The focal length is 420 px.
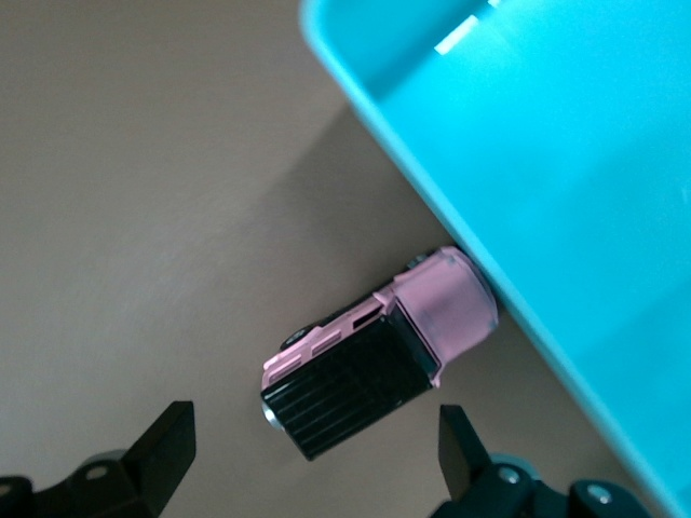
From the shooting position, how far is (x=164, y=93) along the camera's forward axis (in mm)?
232

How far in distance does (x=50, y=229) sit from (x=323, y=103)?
0.578 ft

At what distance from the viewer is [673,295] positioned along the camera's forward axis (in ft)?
0.75

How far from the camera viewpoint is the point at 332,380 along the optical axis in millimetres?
194

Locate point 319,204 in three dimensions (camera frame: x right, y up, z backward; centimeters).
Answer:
(-1.6, 3.2, -23.5)

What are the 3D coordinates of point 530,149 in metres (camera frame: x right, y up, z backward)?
(0.098, 0.060, -0.223)

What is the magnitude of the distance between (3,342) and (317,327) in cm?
19.7

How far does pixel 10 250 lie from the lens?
0.25m

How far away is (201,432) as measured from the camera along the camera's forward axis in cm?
25.5

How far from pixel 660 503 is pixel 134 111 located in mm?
377

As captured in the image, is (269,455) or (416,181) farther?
(269,455)

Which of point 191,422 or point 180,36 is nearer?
point 191,422

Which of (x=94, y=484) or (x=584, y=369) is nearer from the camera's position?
(x=94, y=484)

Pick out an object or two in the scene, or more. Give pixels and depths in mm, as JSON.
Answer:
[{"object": "bin wall", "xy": [561, 216], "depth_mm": 227}, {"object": "jeep", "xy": [378, 362], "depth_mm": 192}]

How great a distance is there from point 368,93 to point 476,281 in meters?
0.11

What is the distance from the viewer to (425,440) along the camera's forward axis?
249mm

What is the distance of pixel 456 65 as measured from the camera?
0.22 metres

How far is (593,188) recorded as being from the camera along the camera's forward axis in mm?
225
